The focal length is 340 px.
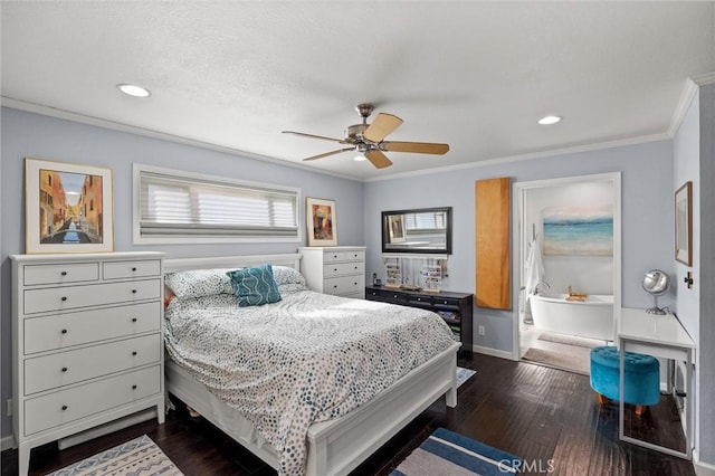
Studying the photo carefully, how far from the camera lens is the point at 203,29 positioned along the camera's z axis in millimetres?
1610

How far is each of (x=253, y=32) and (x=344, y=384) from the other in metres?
1.91

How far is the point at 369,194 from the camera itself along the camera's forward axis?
18.5ft

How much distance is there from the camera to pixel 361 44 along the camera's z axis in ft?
5.66

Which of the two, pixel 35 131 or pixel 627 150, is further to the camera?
pixel 627 150

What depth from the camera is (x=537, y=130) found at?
312 cm

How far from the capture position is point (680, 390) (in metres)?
2.98

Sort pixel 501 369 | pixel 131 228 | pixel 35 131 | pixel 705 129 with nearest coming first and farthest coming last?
pixel 705 129 → pixel 35 131 → pixel 131 228 → pixel 501 369

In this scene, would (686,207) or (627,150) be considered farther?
(627,150)

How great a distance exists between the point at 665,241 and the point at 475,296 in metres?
1.97

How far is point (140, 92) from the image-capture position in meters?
2.30

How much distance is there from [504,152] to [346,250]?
2308 mm

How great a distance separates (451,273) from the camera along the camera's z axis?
4664 millimetres

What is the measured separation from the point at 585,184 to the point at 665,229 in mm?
2438

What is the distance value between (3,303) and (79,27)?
2028mm

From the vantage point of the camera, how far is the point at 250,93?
2.32 m

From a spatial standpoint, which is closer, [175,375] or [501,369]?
[175,375]

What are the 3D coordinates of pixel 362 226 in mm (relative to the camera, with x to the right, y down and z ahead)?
(84, -195, 5672)

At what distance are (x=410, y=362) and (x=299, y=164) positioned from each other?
2.98m

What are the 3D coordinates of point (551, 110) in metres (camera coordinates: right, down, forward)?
(1.49, -0.99, 2.62)

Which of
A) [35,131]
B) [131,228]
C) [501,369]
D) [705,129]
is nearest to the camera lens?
[705,129]

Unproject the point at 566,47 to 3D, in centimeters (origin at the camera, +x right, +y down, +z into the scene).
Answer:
(108, -98, 175)

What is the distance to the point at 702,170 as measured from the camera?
211cm
